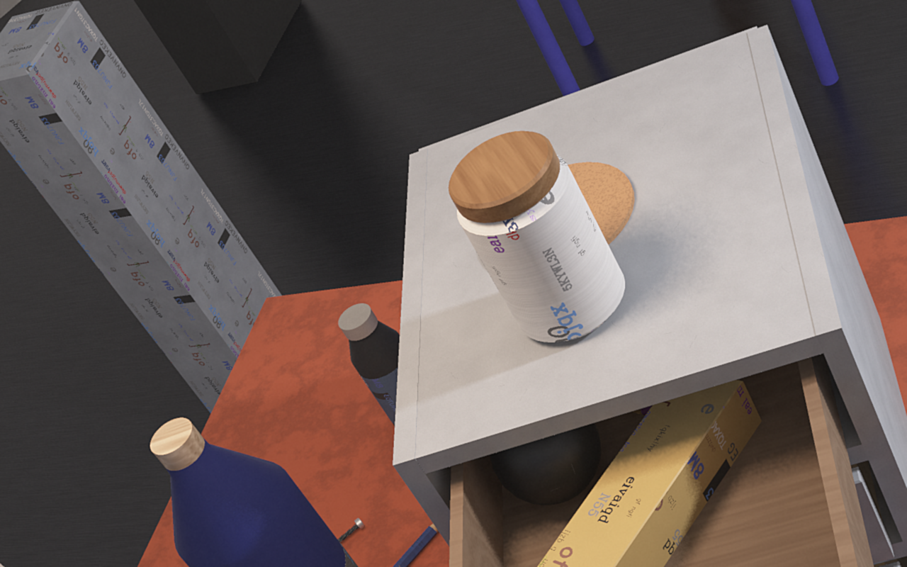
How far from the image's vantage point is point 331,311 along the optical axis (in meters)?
1.607

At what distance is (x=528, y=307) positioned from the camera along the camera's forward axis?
0.955 metres

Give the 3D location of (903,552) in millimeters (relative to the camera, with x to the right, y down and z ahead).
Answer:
(274, 164, 1008)

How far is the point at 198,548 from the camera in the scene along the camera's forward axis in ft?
3.469

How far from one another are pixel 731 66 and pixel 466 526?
36.7 centimetres

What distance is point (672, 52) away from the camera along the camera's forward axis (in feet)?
9.400

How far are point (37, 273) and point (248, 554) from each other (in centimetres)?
231.6

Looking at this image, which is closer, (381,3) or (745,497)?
(745,497)

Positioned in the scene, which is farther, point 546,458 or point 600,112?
point 600,112

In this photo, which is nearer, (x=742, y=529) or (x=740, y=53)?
(x=742, y=529)

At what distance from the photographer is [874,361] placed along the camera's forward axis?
1.062 meters

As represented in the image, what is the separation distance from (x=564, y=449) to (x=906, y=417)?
0.352 meters

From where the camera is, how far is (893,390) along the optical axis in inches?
45.37

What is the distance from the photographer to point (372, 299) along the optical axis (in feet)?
5.227

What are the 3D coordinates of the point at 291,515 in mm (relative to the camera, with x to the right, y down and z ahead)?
(-105, 150, 1069)

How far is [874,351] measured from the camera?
1093mm

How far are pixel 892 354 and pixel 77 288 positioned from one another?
216.3 centimetres

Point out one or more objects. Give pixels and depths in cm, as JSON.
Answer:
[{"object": "jar", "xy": [536, 237], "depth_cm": 91.8}]
